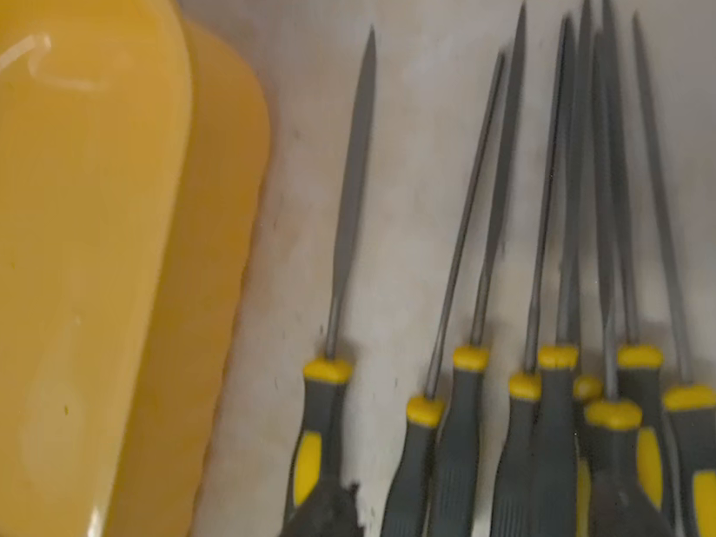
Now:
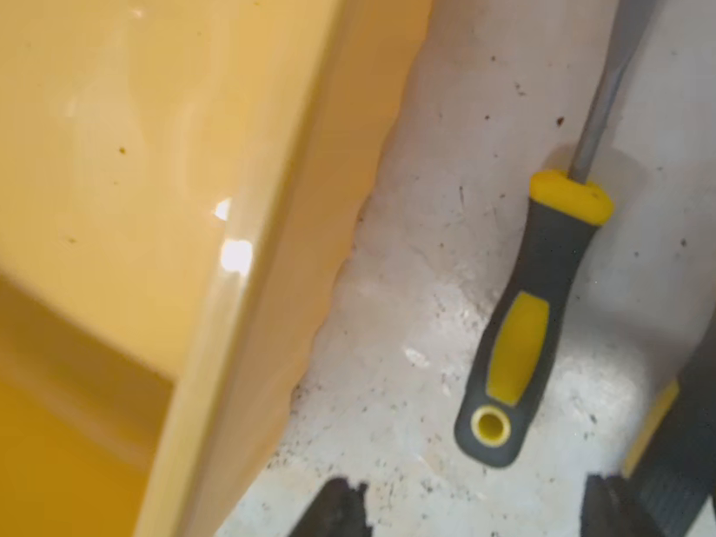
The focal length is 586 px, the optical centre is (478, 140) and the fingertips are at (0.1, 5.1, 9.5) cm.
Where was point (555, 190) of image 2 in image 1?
[314, 368]
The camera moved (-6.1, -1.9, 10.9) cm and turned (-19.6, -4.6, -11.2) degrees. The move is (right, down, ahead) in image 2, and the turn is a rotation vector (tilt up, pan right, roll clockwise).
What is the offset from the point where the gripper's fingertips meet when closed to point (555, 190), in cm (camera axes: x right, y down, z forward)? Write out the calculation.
Same point in image 1: (314, 368)
Lens distortion: small
Corrected for the turn = (314, 368) rotated by (19.6, 4.6, 11.2) degrees = (353, 128)
Disparity in x = 353 - 555 = -202 px
Pixels from centre = 353 - 478 = -125 px
Depth = (focal length * move right - pixels from centre * move ahead) / disparity = (586 * (-6.1) - (-125) * 10.9) / (-202) = (-3574.6 - (-1362.5)) / (-202) = -2212.1 / (-202) = 11.0 cm
Right of the camera = (x - centre x) * depth / focal length = (555 - 478) * 11.0 / 586 = 1.4 cm
Down from the camera = (y - centre y) * depth / focal length = (190 - 140) * 11.0 / 586 = 0.9 cm
Offset = (right, down, depth) - fingertips = (1.4, 0.9, 11.0) - (0.1, 5.1, 9.5) = (1.3, -4.2, 1.5) cm
Between the fingers? no
